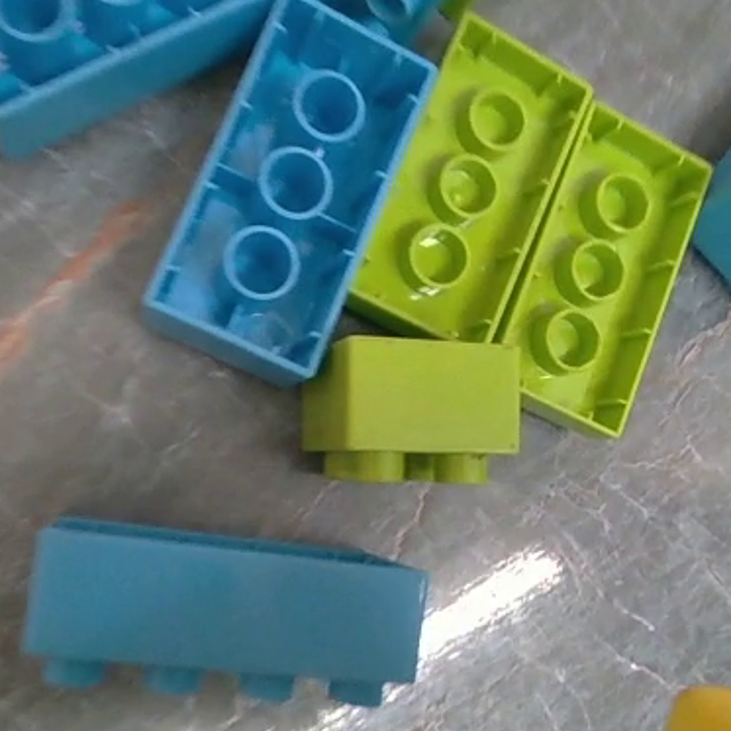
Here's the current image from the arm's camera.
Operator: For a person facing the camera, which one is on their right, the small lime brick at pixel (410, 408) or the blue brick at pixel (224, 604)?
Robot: The blue brick
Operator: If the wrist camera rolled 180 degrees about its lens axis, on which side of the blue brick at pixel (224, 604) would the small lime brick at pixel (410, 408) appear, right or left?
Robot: Left
